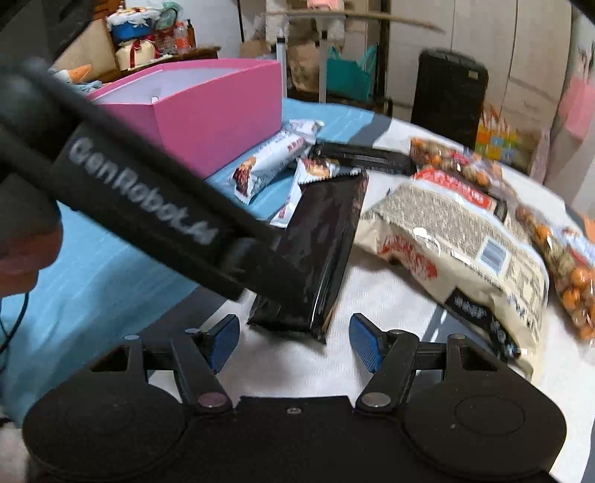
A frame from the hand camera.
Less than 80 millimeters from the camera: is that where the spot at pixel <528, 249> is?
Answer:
No
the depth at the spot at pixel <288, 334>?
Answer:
Approx. 16.3 centimeters
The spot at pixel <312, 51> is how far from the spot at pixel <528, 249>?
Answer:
Approx. 150.0 centimeters
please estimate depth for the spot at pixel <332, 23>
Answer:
Approx. 119.9 centimeters
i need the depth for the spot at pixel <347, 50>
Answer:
Approx. 136.3 centimeters
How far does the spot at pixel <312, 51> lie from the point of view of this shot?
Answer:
Approx. 117.9 centimeters
